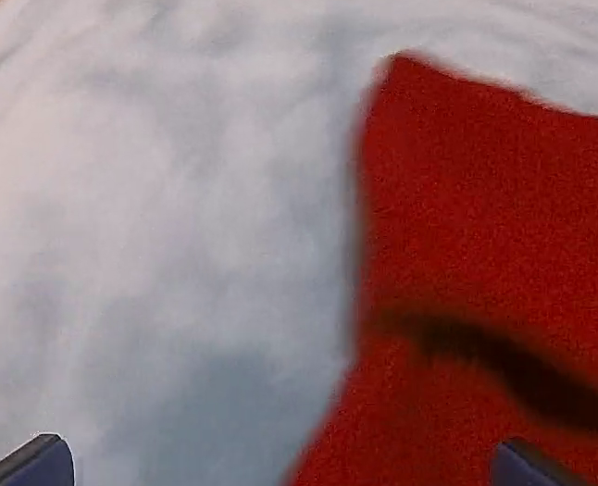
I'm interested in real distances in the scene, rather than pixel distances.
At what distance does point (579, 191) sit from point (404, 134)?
80 millimetres

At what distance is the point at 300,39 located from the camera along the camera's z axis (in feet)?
1.249

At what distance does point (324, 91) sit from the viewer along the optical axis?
13.66 inches

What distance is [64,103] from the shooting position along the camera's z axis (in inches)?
12.61

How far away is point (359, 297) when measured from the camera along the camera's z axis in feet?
0.838

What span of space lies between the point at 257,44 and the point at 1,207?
0.171m

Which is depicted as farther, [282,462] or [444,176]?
[444,176]

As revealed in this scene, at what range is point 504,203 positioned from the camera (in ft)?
0.879

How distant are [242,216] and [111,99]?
0.101m

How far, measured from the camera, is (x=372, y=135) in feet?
0.967

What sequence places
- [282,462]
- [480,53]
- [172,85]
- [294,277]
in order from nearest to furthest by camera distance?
[282,462], [294,277], [172,85], [480,53]

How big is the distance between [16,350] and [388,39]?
0.275 meters

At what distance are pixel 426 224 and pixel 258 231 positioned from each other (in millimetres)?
67

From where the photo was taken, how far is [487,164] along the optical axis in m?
0.283

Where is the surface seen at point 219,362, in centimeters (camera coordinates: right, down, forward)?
(-2.7, 4.1, 23.3)

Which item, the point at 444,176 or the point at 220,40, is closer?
the point at 444,176

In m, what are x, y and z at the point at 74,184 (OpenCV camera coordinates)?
(-0.096, -0.026, 0.284)

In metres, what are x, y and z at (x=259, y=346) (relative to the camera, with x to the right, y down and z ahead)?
(-0.014, 0.036, 0.239)

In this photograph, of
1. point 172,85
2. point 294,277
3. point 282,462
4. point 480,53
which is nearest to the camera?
point 282,462

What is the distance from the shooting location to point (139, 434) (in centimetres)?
21.2

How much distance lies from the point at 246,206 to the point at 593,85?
0.251 meters

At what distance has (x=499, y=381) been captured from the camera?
220mm

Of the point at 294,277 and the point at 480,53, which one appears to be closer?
the point at 294,277
